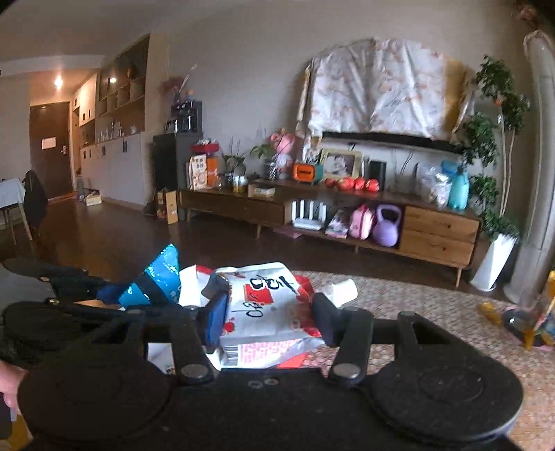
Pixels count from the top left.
Prompt: Please report the distance between the lens and point x=420, y=133. In m, please.
Response: 1.36m

Prompt: What's the distance to point x=355, y=121 from the camera position in m?
Response: 1.62m

Prompt: Next, the distance between point x=284, y=47 and point x=420, y=133. In m, please.
Response: 1.31m

Prompt: Is point x=116, y=221 more in the foreground than point x=471, y=171?
Response: nope

